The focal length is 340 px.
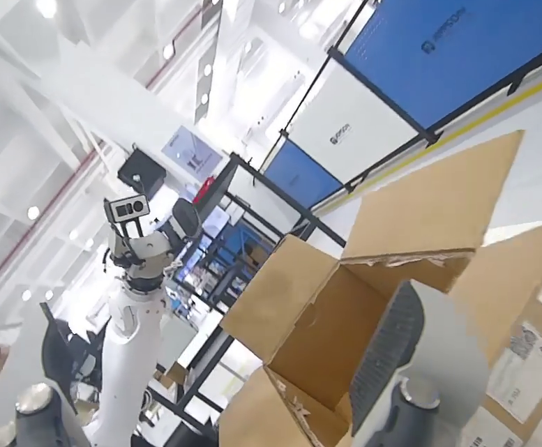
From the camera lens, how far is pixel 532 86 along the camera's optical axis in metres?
2.20

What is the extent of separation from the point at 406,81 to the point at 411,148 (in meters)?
0.64

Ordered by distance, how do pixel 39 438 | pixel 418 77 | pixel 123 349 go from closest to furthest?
pixel 39 438, pixel 123 349, pixel 418 77

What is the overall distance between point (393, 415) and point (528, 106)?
8.482 feet

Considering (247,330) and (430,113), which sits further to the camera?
(430,113)

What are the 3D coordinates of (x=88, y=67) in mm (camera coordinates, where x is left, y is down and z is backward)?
(2270, -1931, -4162)

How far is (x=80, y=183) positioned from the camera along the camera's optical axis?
5.81 m

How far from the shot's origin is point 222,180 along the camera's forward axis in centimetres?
113.8

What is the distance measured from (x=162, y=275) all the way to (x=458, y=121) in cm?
293.9

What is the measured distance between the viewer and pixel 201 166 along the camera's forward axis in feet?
13.84

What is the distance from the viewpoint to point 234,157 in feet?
3.72

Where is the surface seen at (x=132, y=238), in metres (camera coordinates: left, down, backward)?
(0.205, 0.024, -0.480)

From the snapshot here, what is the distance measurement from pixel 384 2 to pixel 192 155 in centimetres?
257.3

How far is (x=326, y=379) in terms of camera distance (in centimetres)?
58.5

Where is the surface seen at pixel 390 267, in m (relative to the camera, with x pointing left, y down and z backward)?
(-0.158, 0.062, -0.462)

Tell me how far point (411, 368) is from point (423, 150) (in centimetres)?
317.5

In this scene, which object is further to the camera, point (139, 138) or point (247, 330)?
point (139, 138)

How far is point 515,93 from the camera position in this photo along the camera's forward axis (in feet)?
7.68

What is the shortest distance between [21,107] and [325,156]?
428.0 cm

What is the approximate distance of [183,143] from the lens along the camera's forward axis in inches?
166.44

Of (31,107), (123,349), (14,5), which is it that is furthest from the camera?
(31,107)

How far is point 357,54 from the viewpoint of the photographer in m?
2.82

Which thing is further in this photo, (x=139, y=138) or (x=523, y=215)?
(x=139, y=138)
